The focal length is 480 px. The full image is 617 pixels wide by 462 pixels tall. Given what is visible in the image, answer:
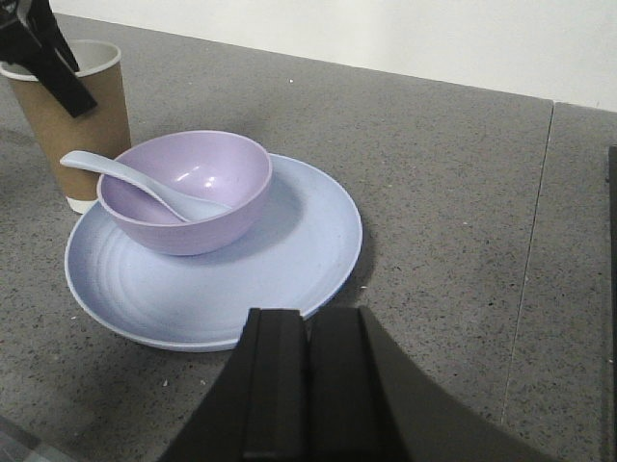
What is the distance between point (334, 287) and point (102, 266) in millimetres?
175

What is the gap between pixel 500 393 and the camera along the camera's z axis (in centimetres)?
29.4

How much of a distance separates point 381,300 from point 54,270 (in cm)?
25.3

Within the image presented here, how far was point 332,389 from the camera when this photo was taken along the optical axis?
0.08 m

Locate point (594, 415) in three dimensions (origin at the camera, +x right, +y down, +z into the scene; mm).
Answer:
(169, 119, 284)

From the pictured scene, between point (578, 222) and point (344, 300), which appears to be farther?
point (578, 222)

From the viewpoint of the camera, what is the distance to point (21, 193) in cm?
45.5

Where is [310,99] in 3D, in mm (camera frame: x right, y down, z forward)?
(4, -148, 611)

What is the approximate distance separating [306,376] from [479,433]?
32mm

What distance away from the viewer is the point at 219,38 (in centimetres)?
77.9

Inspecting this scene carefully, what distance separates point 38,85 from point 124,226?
0.12 m

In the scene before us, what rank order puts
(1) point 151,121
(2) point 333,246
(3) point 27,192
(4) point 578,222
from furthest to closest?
(1) point 151,121, (3) point 27,192, (4) point 578,222, (2) point 333,246

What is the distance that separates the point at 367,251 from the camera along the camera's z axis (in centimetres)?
38.8

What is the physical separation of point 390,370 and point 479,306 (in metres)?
0.29

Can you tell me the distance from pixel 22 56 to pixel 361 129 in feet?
1.13

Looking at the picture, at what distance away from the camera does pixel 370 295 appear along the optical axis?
0.35 meters

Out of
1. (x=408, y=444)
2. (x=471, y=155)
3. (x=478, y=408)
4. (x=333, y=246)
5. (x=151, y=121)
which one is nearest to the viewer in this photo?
(x=408, y=444)

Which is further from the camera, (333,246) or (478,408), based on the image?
(333,246)

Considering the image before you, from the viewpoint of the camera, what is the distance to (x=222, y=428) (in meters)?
0.07

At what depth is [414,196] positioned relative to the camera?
448 mm

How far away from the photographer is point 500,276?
14.50 inches

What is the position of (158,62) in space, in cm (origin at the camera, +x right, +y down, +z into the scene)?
(-22.1, -22.7, 71.1)

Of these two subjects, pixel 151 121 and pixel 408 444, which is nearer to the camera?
pixel 408 444
